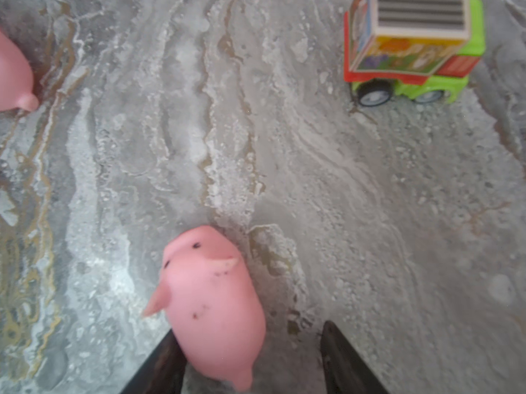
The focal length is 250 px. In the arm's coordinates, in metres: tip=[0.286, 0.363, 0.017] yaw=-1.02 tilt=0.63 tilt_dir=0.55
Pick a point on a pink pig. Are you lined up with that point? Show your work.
Pink pig: pixel (211, 304)
Where the gripper would land if lowered vertically: (252, 338)
Gap right in the picture ~ -0.013 m
Gap up in the picture ~ 0.016 m
Picture right, in the arm's axes = (cos(yaw), sin(yaw)) = (cos(-1.02), sin(-1.02)) = (0.523, -0.852)
Picture up, in the arm's axes = (-sin(yaw), cos(yaw)) = (0.852, 0.523)
Move = gap right * picture right + gap up * picture up = -0.013 * (0.523, -0.852) + 0.016 * (0.852, 0.523) = (0.007, 0.019) m
Goal = tip + move = (0.286, 0.363) + (0.007, 0.019) = (0.293, 0.382) m
Distance to move = sqrt(0.007**2 + 0.019**2) = 0.02025 m
Lined up (within 0.02 m)? 0.02025 >= 0.02, so no
